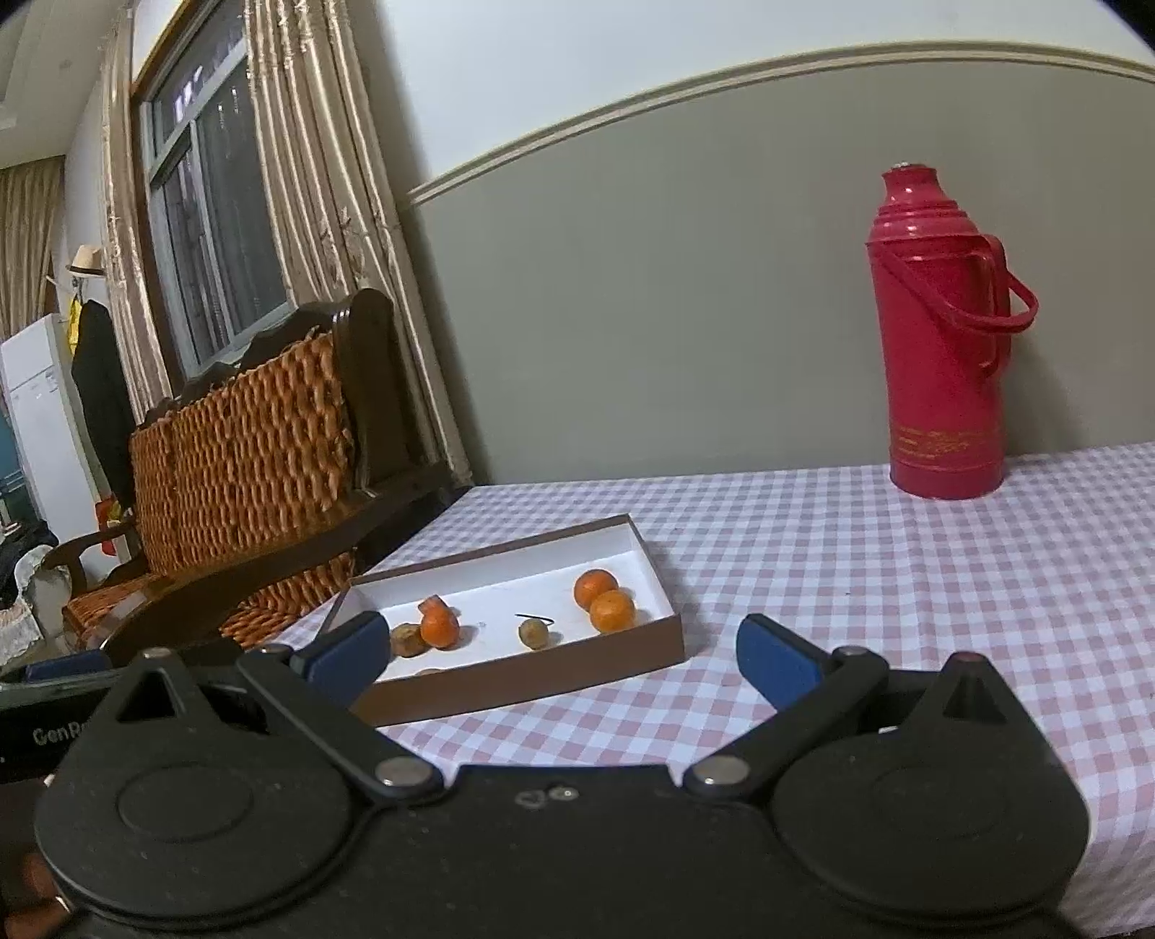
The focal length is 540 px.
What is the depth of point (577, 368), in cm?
82.7
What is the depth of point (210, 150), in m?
1.220
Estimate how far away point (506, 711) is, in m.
0.387
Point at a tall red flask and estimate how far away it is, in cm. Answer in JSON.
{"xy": [944, 284], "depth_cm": 41.3}
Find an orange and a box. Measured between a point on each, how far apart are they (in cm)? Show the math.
Orange: at (595, 581), depth: about 48.2 cm
Box: at (499, 585), depth: about 58.1 cm
Difference in the image plane: about 10.2 cm
Depth difference = 58.1 - 48.2 = 9.9 cm
Total distance = sqrt(difference in the image plane^2 + depth difference^2) = sqrt(10.2^2 + 9.9^2) = 14.2 cm
